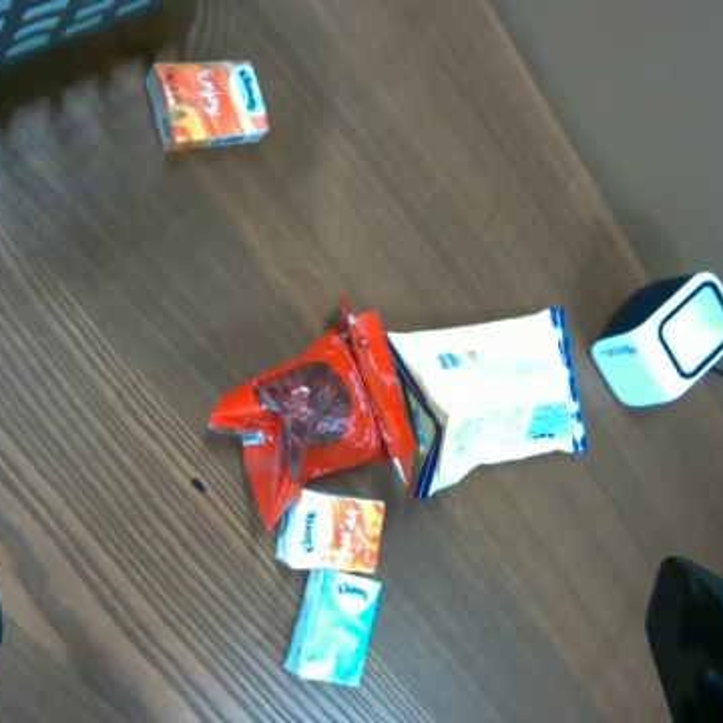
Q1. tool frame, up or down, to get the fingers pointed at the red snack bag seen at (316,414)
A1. It's down.

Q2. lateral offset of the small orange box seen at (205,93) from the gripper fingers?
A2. About 7.9 cm to the left, I think.

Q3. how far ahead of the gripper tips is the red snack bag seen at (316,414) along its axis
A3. Roughly 30.4 cm.

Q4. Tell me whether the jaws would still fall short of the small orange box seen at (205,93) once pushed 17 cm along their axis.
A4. yep

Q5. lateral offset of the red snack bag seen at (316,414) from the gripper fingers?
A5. I'd say 0.5 cm to the left.

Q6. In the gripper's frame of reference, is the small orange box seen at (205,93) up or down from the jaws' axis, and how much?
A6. Move 4.3 cm up.

